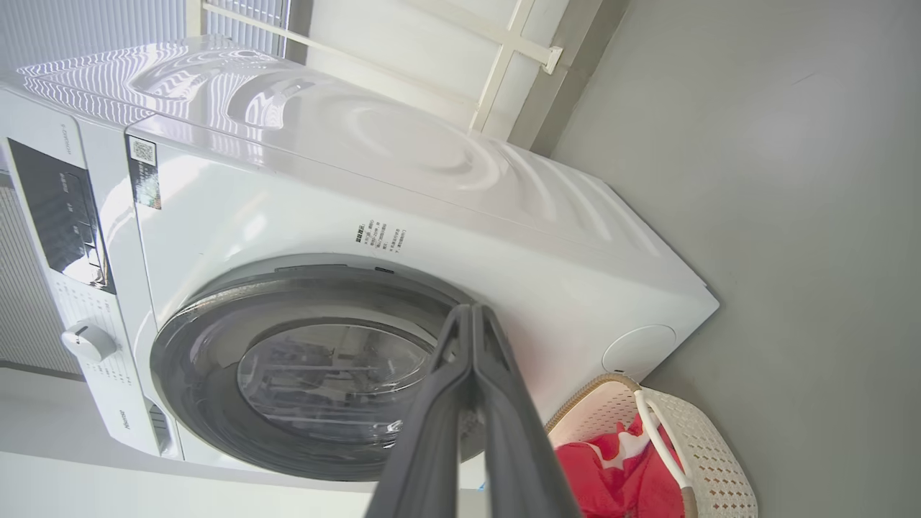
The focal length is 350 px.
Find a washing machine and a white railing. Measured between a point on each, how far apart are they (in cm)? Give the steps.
Washing machine: at (273, 218), depth: about 35.4 cm
White railing: at (506, 37), depth: about 105.1 cm
Offset across the image: about 71.1 cm
Depth offset = 105.1 - 35.4 = 69.7 cm
Distance = sqrt(offset across the image^2 + depth offset^2) = sqrt(71.1^2 + 69.7^2) = 99.6 cm
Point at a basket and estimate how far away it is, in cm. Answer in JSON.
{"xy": [717, 493], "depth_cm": 32.9}
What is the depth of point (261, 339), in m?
0.438
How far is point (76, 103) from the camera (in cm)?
30.7
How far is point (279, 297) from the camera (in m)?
0.362
